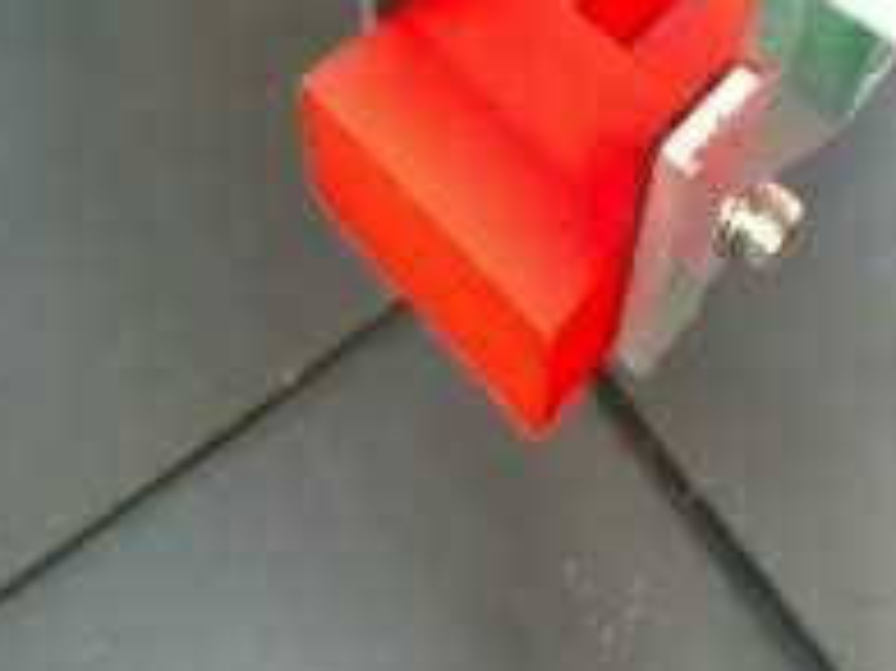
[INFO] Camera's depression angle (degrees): 56
